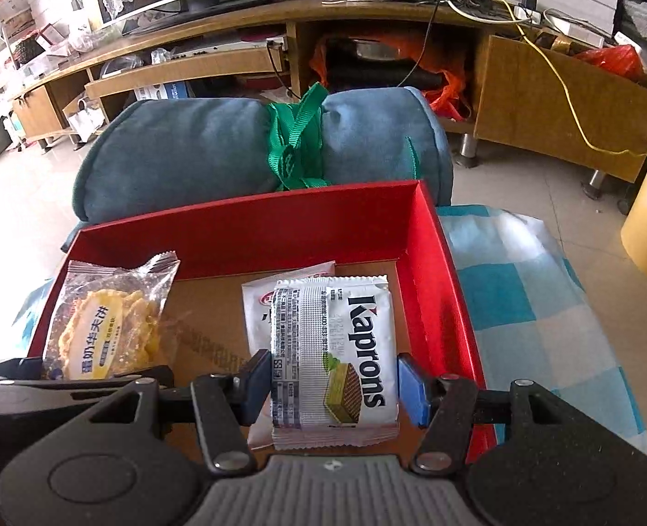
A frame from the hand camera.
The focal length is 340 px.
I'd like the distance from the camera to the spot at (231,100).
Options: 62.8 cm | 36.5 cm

36.5 cm

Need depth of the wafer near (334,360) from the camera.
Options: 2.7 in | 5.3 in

5.3 in

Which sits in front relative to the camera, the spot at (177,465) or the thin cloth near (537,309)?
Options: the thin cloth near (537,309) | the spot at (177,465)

the spot at (177,465)

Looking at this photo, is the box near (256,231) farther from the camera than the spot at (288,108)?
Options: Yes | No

No

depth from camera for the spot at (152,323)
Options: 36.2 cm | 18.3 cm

18.3 cm

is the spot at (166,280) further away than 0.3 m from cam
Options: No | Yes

No

